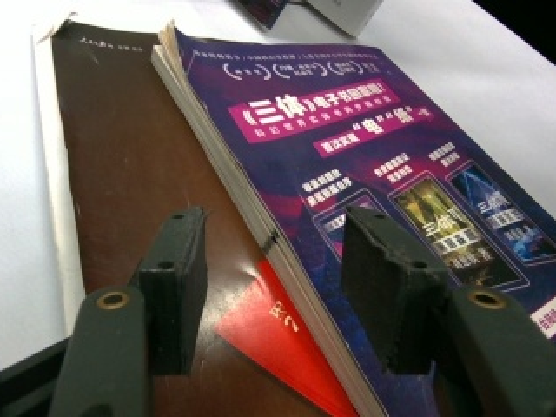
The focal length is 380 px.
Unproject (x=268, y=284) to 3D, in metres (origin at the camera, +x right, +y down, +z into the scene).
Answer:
(-0.004, 0.029, 0.144)

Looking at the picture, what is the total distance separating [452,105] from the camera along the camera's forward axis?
30.4cm

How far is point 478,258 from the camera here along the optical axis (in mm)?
183

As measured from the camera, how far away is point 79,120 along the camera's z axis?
0.156 metres

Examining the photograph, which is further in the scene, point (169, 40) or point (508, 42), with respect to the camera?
point (508, 42)

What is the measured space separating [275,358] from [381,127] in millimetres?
152

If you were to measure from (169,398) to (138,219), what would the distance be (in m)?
0.064

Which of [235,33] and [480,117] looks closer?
[235,33]

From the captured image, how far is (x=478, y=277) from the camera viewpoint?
175mm

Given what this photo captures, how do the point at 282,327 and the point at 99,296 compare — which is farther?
the point at 282,327

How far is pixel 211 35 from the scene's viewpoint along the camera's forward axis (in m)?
0.247

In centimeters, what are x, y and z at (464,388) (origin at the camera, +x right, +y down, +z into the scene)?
(3.1, 3.0, 6.5)

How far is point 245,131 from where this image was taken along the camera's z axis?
0.176 m

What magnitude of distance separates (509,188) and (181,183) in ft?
0.637

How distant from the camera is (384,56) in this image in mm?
294

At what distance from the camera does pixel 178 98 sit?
0.186 m

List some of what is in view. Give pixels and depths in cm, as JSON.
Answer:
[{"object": "brown book", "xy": [129, 174], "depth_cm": 14.9}]

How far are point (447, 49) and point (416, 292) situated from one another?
1.226 feet
